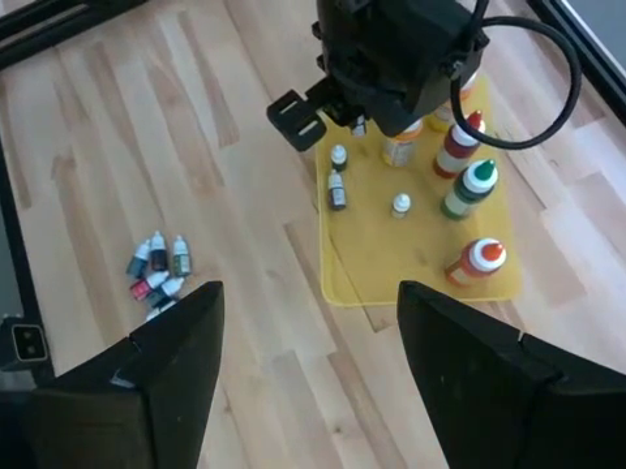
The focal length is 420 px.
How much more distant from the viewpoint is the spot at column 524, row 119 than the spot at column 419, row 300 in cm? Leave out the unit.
41.6

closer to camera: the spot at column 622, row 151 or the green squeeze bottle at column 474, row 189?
green squeeze bottle at column 474, row 189

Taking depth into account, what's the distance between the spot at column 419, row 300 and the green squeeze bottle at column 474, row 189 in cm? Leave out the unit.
33.9

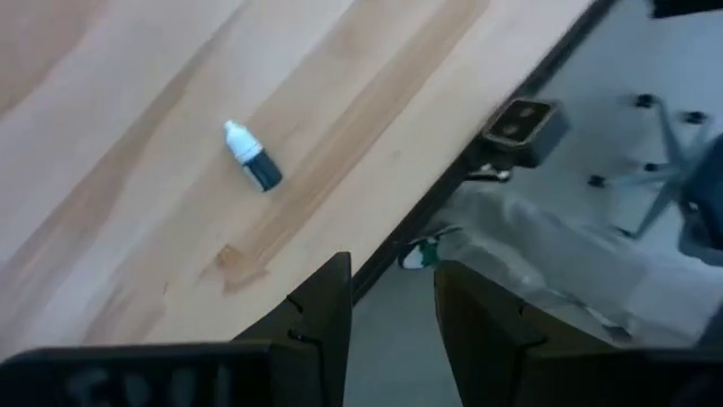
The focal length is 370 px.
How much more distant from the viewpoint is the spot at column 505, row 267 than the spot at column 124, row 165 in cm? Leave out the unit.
85.4

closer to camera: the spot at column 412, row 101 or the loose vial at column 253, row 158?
loose vial at column 253, row 158

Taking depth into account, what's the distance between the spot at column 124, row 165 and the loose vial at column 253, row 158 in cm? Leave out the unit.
7.6

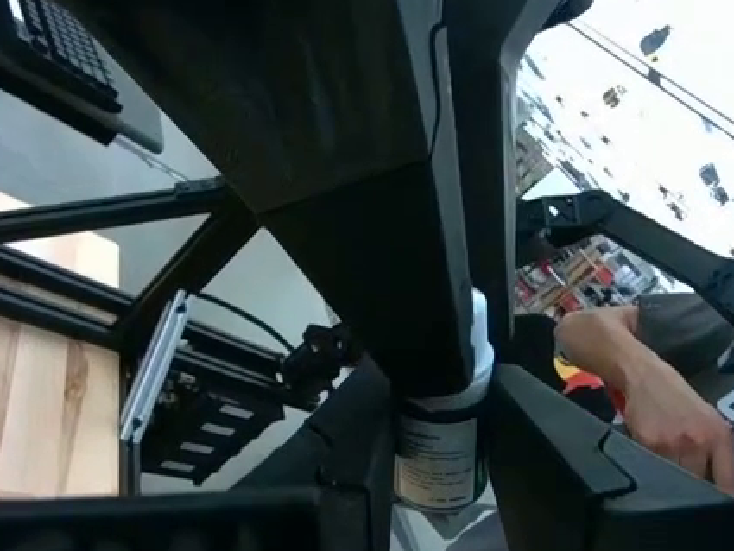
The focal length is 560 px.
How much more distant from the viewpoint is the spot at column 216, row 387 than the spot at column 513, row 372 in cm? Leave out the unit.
59.1

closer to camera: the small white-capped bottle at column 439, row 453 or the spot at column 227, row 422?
small white-capped bottle at column 439, row 453

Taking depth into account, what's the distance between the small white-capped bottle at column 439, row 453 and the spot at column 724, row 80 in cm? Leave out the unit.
434.8

